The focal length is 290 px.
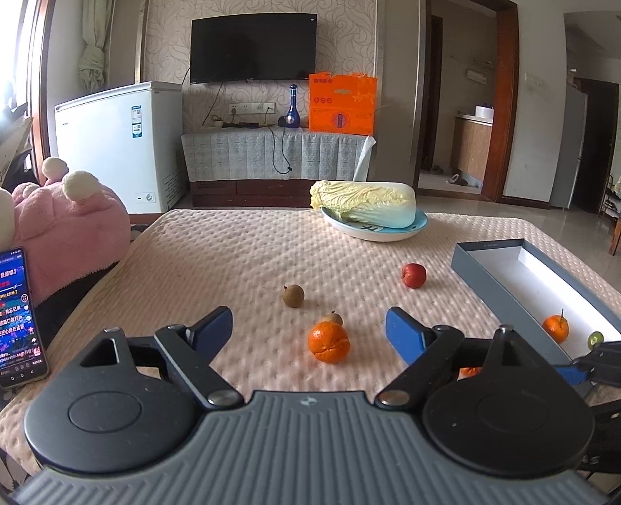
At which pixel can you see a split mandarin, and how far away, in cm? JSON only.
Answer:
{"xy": [328, 341], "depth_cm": 24.7}

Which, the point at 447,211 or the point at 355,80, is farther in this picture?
the point at 447,211

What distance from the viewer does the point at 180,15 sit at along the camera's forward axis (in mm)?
1557

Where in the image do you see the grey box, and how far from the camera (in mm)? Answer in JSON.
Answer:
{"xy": [501, 291], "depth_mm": 301}

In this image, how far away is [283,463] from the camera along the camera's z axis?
0.126 ft

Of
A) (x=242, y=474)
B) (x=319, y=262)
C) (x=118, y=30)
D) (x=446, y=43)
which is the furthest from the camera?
(x=446, y=43)

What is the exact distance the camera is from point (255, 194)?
185.3 cm

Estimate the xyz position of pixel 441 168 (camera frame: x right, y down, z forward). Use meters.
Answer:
(1.719, -0.984, 3.414)

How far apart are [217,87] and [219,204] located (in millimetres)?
914

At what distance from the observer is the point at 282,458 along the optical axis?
4.0cm

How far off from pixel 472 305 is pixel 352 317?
16.8 cm

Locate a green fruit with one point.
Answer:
(595, 339)

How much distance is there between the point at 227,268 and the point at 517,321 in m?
0.388

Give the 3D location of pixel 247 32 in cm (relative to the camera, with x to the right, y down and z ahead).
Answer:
(-44.4, -150.9, 163.8)

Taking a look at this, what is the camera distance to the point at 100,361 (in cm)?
7.1

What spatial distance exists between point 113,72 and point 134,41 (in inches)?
12.09

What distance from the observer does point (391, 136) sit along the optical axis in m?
2.087

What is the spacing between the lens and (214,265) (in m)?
0.400

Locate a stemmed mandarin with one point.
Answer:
(555, 328)

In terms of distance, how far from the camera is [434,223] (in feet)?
1.905

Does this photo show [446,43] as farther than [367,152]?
Yes
